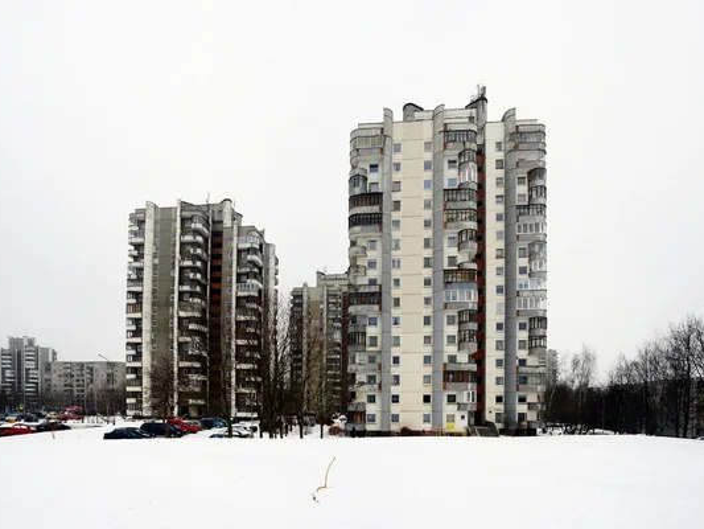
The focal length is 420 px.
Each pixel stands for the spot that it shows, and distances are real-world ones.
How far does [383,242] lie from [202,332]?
112 feet

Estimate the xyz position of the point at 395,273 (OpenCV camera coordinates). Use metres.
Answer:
(5.95, 1.17, 58.46)

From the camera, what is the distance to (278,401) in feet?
141

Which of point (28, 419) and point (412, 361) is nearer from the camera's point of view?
point (412, 361)

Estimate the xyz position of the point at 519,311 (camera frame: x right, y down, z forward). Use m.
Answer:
(22.18, 6.21, 57.09)

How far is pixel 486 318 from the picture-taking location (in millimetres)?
58489

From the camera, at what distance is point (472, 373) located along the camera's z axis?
54987 mm

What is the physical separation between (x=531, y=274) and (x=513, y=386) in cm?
1497

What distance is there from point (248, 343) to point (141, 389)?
160 ft

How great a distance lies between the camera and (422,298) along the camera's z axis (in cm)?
5777

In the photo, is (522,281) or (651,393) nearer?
(522,281)

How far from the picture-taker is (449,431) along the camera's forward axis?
5325 centimetres

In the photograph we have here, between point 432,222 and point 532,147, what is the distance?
17.0 meters

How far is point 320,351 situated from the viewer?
5453 cm

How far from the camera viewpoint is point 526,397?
55.8m

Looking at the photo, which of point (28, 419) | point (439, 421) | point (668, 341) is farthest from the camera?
point (28, 419)

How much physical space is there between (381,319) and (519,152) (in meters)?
29.8

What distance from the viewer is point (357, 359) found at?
5630 centimetres

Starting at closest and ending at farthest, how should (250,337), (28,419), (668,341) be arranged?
(250,337), (668,341), (28,419)

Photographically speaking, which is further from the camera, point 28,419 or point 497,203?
point 28,419

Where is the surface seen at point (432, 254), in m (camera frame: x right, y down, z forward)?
(10.97, -1.36, 58.36)

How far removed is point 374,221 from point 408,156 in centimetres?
1047

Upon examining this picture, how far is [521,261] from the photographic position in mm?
58052
